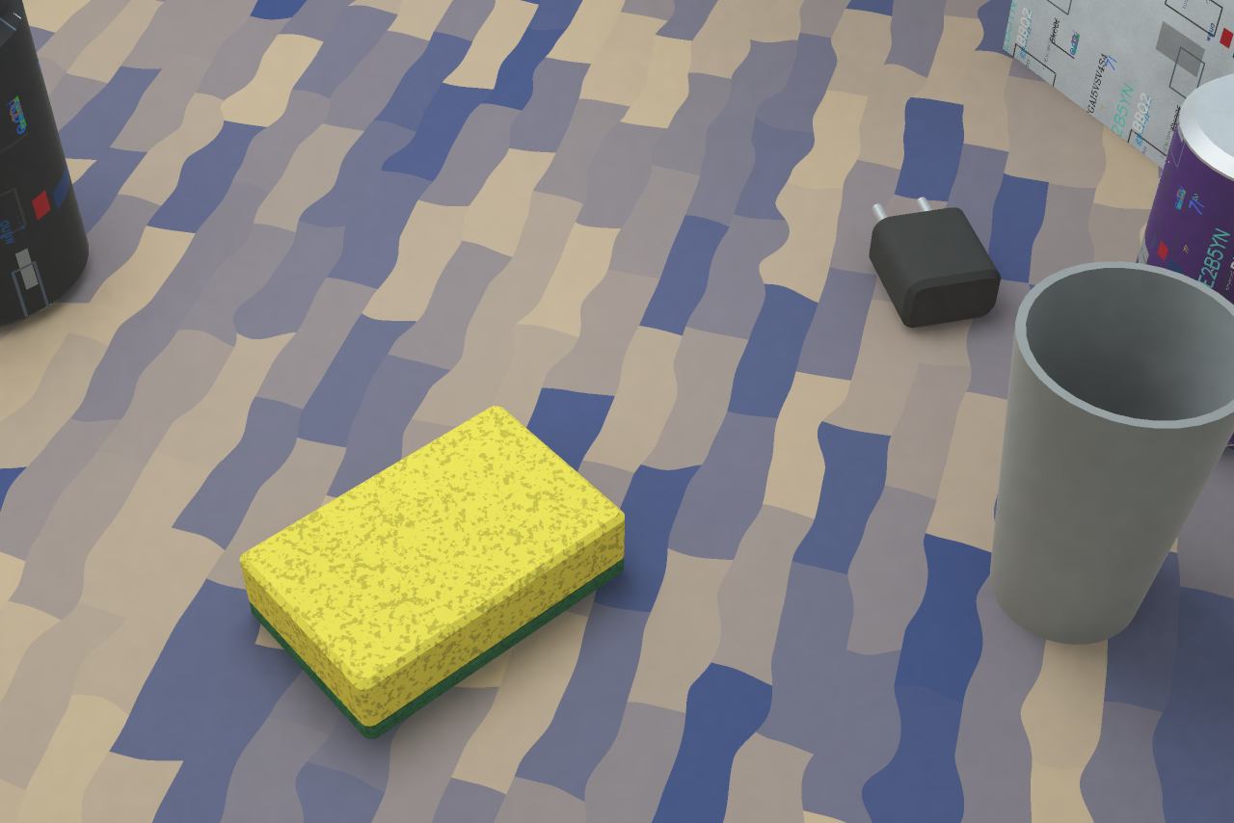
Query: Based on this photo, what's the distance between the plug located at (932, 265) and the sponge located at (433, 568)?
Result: 234 mm
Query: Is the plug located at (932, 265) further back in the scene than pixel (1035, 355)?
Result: yes
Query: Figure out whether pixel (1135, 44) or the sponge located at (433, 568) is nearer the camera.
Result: the sponge located at (433, 568)
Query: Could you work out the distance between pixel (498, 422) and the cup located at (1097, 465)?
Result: 203 mm
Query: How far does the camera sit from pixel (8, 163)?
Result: 620 mm
